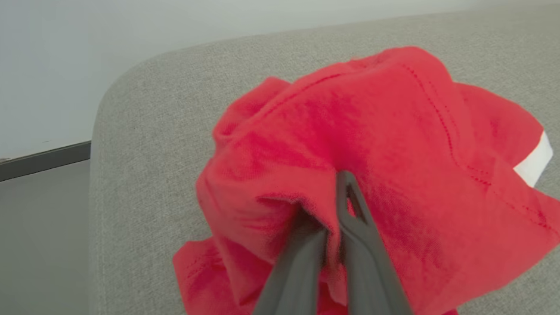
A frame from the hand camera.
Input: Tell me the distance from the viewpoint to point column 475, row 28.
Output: 306 mm
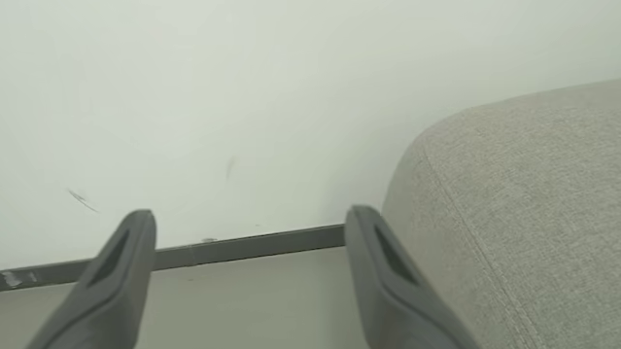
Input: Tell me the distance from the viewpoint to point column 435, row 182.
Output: 401 mm
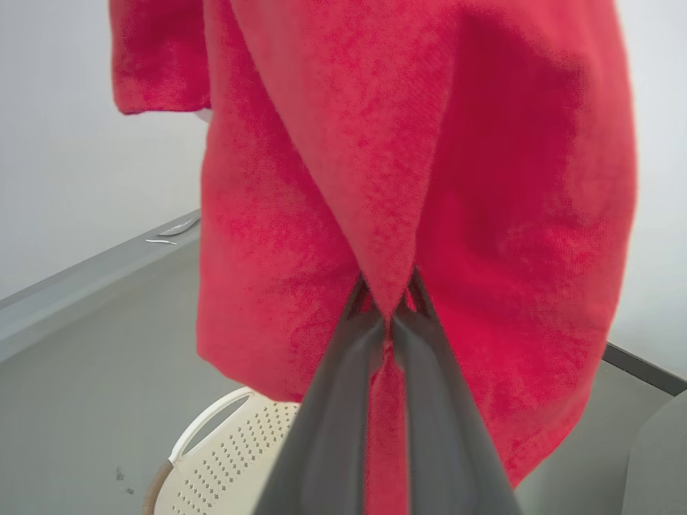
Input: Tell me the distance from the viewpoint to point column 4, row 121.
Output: 512 mm
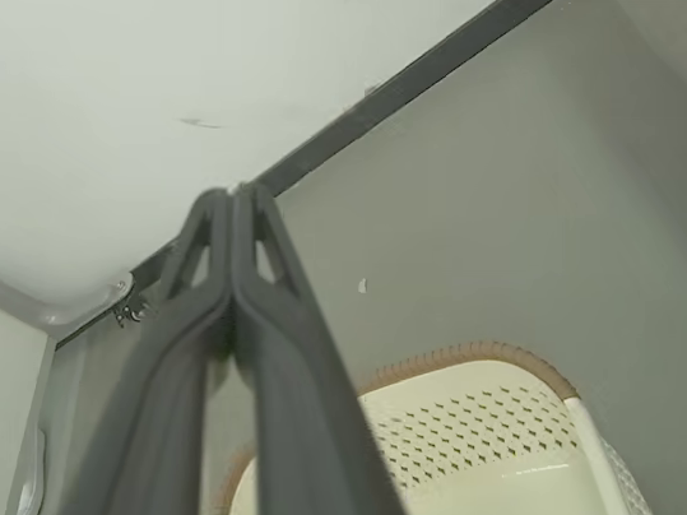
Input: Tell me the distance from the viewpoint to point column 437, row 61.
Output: 787 mm
